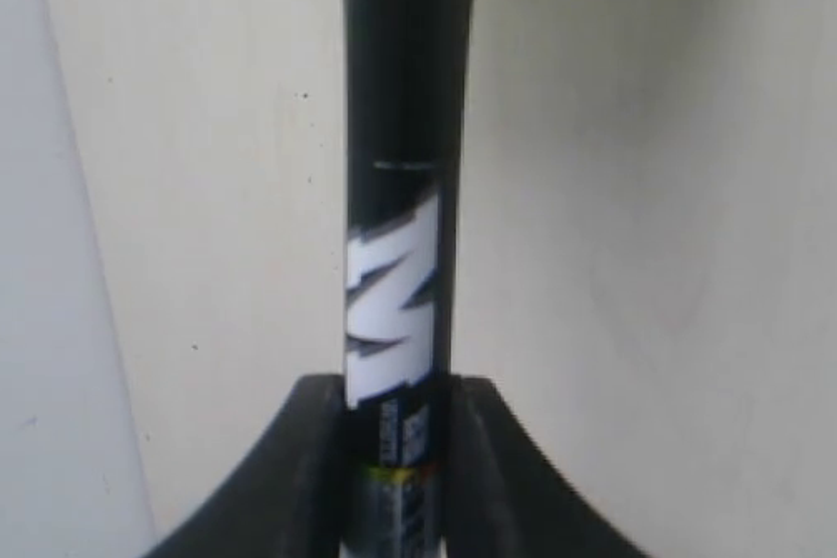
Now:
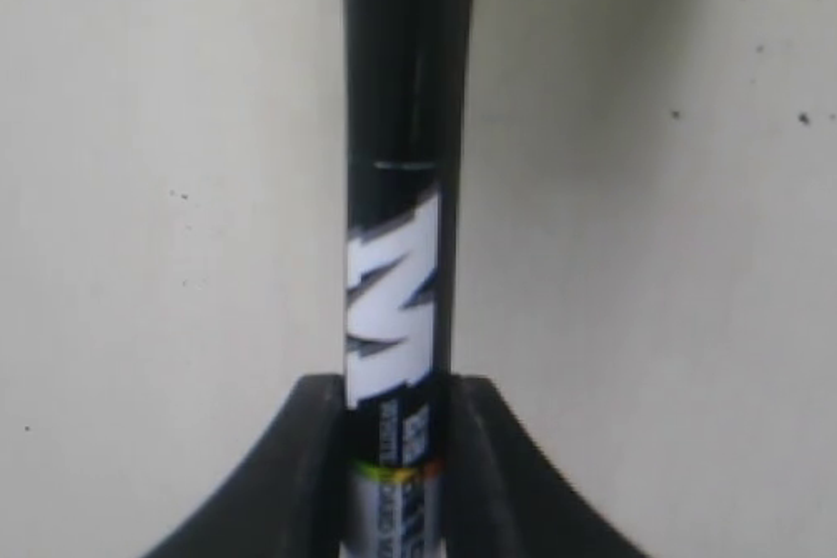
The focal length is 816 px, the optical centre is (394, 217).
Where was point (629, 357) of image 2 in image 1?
[718, 164]
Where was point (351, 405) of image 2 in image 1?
on the gripper
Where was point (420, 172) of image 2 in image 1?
moved
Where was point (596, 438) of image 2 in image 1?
[694, 259]
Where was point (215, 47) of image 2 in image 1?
out of view
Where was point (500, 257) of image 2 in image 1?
[583, 88]
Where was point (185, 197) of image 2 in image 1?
[303, 99]
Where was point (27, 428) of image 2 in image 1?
[196, 352]
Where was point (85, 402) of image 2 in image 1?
[240, 317]
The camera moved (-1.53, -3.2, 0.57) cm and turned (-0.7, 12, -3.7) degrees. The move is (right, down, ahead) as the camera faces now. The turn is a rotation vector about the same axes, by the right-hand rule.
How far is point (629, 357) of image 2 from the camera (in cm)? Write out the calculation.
Match in image 1: (718, 164)
Lens distortion: small
Without the rotation = (718, 164) rotated by (0.7, -12, 3.7) degrees = (536, 172)
Shift in y = 172 - 357 = -185 px
Pixels from centre = 172 - 217 = -45 px
Depth = (focal length * move down - pixels from centre * move ahead) / shift = (816 * (-3.2) - (-45) * 0.57) / (-185) = (-2611.2 - (-25.65)) / (-185) = -2585.55 / (-185) = 14.0 cm
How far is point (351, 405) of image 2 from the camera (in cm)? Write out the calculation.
Match in image 1: it moves with the camera, so can't triangulate
Estimated depth ≈ 10.3 cm
